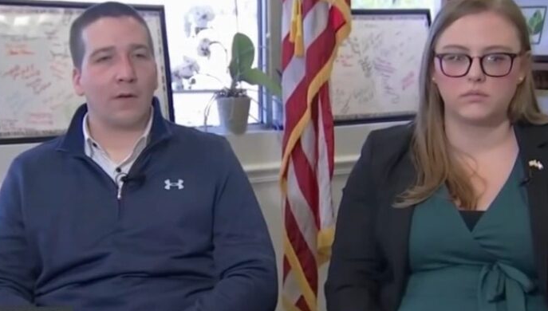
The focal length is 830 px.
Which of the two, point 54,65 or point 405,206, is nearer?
point 405,206

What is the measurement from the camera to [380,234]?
1677 mm

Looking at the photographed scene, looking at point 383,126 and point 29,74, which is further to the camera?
point 383,126

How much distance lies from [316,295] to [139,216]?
1015 millimetres

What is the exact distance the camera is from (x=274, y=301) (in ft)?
5.68

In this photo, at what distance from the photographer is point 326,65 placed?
250 centimetres

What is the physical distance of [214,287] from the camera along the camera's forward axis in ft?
5.66

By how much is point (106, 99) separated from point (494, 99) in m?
0.78

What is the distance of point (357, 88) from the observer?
123 inches

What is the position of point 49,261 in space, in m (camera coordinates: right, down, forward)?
(-0.46, 0.22, 1.70)

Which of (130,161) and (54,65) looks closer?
(130,161)

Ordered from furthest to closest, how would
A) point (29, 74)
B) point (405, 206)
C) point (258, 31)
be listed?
point (258, 31), point (29, 74), point (405, 206)

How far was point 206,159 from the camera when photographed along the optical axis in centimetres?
179

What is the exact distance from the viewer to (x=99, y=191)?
5.62 ft

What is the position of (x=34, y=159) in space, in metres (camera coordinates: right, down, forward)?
(-0.51, 0.01, 1.76)

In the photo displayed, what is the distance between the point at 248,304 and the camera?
1.67 metres

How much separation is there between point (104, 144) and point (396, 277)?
68 cm

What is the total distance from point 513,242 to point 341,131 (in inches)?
59.8

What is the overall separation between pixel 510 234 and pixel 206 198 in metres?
0.62

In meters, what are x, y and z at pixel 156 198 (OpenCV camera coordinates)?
(-0.24, 0.09, 1.72)

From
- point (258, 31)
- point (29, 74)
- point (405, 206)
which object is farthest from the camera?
point (258, 31)

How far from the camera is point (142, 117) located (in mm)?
1768

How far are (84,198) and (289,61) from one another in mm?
1012
